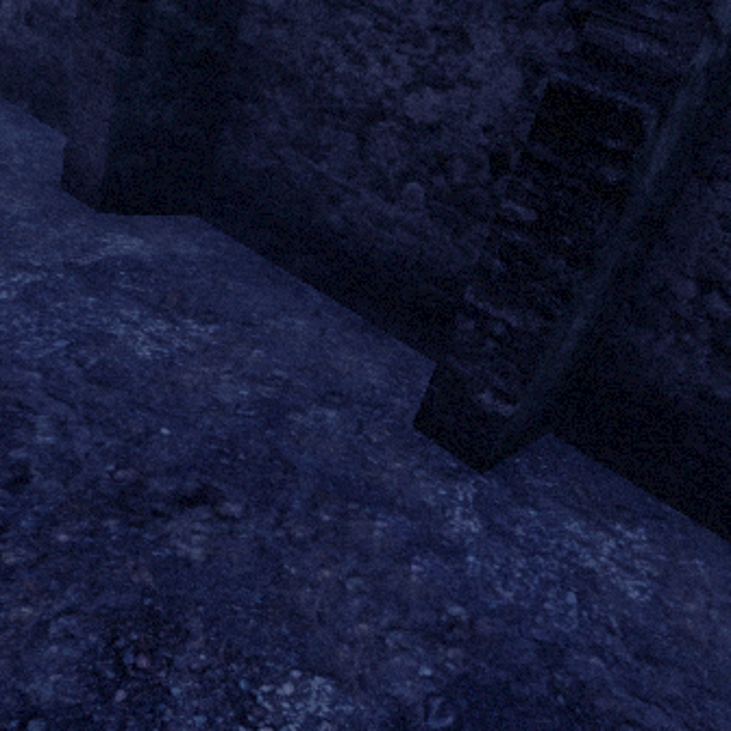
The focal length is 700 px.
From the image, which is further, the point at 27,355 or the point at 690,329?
the point at 690,329

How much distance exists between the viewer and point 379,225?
6131mm

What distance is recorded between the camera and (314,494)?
12.3ft

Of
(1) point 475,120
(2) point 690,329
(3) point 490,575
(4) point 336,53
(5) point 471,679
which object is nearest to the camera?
(5) point 471,679

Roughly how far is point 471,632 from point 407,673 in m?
0.47

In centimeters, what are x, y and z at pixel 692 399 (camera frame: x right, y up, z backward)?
(229, -26, -480)

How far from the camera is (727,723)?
10.2 feet

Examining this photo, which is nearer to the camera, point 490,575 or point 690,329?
point 490,575

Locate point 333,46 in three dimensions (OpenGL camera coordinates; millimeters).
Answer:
(-253, 2620, -6143)

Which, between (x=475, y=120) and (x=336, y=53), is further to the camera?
(x=336, y=53)

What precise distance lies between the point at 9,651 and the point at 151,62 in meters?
5.32

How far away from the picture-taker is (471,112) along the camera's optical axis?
5490mm

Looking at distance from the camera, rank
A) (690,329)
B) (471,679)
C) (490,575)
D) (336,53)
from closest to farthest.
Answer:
(471,679) < (490,575) < (690,329) < (336,53)

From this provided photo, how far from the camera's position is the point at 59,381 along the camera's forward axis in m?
3.94

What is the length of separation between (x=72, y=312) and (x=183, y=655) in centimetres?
288

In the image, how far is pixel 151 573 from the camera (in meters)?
2.88

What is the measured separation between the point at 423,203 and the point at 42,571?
417 cm

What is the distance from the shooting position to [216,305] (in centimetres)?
558

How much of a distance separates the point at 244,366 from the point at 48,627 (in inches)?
99.3

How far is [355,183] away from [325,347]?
1582 millimetres

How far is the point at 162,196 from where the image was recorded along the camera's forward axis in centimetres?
702

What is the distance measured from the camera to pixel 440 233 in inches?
228

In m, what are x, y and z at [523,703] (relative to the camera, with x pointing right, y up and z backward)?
(0.68, -1.47, -2.84)
